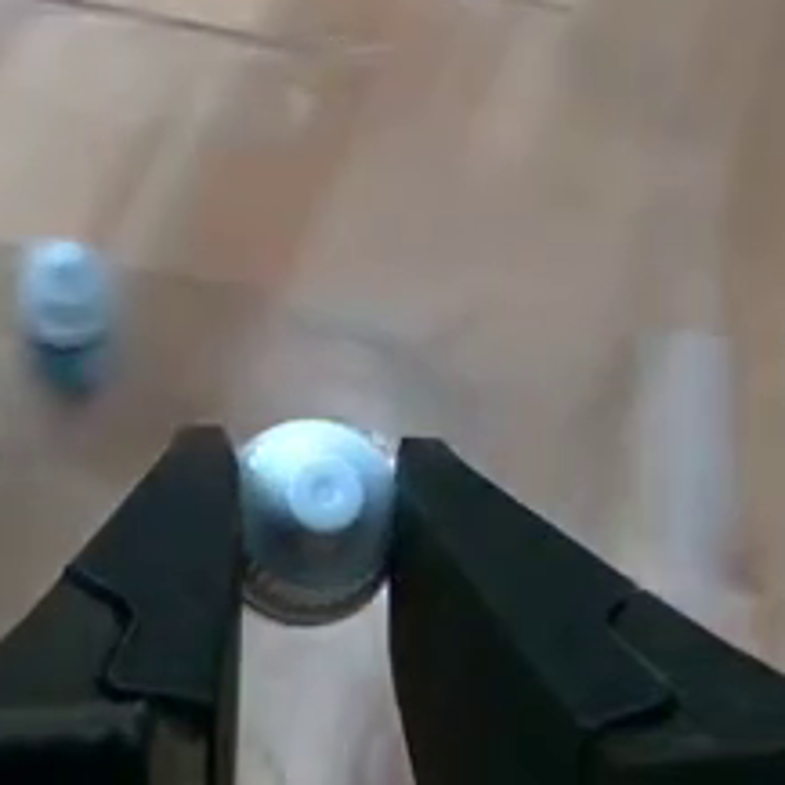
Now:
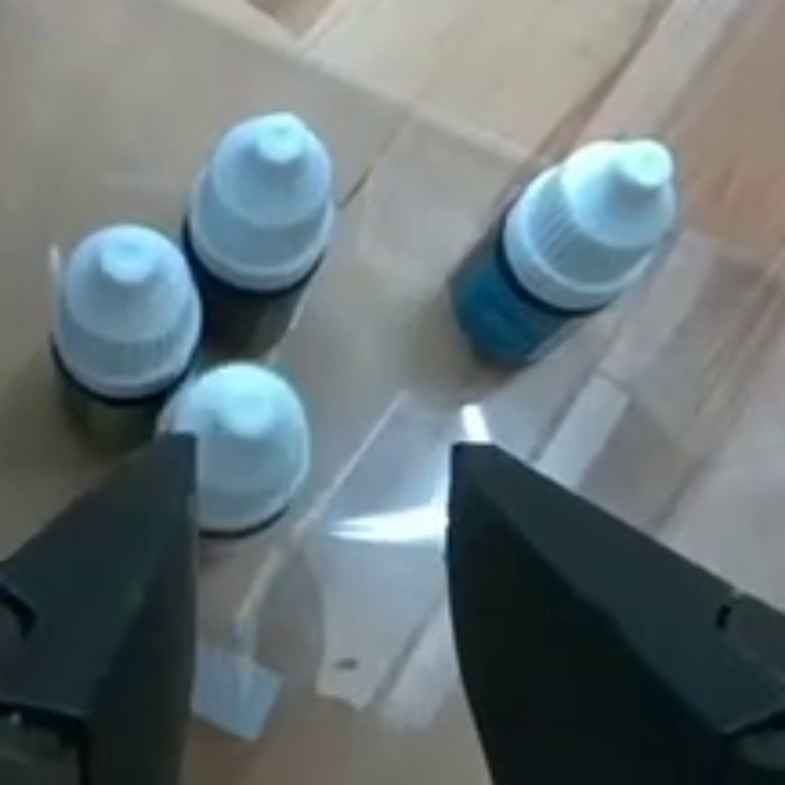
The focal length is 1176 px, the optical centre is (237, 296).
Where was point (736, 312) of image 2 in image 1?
[232, 322]
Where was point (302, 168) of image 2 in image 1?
out of view
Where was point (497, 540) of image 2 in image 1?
on the gripper
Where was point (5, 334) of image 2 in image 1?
out of view
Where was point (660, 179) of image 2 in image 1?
[79, 258]
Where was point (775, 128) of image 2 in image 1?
[246, 195]
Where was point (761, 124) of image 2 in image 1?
[236, 195]
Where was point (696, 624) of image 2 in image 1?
on the gripper
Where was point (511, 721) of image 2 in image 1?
on the gripper
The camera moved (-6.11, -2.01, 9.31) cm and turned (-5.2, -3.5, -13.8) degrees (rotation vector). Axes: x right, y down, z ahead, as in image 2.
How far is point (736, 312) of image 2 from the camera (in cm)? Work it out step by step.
Match in image 1: (232, 322)
Lens distortion: small
With the camera's turn undone = (232, 322) rotated by (5.2, 3.5, 13.8) degrees = (310, 223)
Disparity in x = 310 - 736 = -426 px
Pixels from centre = 310 - 237 = 73 px
Depth = (focal length * move right - pixels from centre * move ahead) / disparity = (1176 * (-6.11) - 73 * 9.31) / (-426) = (-7185.36 - 679.63) / (-426) = -7864.99 / (-426) = 18.5 cm
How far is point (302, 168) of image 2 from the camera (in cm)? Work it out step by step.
Match in image 1: out of view, so can't triangulate
Depth by eye ~ 13.5 cm
